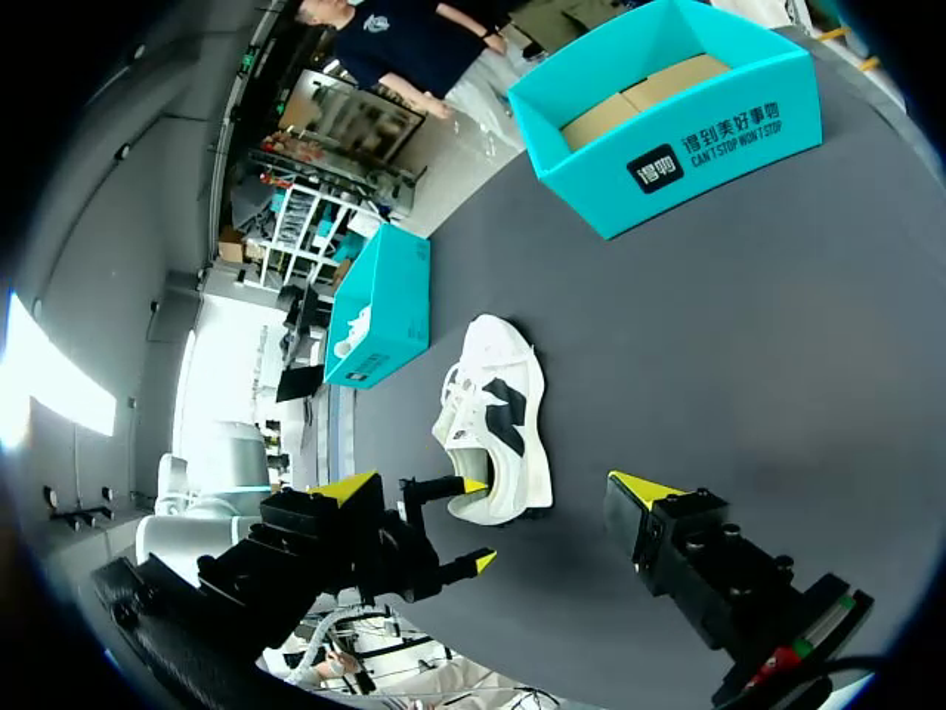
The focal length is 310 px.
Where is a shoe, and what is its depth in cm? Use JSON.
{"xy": [491, 395], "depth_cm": 37.5}
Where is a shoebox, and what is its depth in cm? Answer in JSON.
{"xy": [389, 280], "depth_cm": 61.7}
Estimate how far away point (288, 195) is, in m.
2.417
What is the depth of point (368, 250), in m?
0.724
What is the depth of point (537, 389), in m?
0.399
